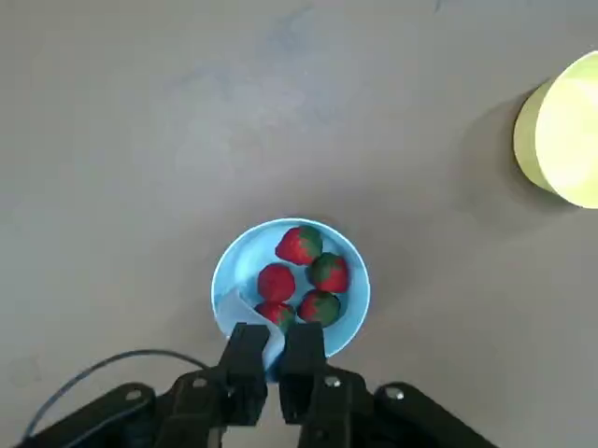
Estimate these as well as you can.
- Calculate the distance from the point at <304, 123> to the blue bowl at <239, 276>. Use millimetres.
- 137mm.
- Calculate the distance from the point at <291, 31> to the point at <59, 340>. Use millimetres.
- 328mm.
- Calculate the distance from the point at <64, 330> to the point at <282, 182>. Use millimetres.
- 230mm.
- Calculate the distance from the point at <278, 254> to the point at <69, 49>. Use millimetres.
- 227mm.
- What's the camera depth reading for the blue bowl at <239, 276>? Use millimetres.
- 300mm.
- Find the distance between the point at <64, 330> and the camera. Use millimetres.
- 313mm.
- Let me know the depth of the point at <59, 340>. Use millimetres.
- 314mm.
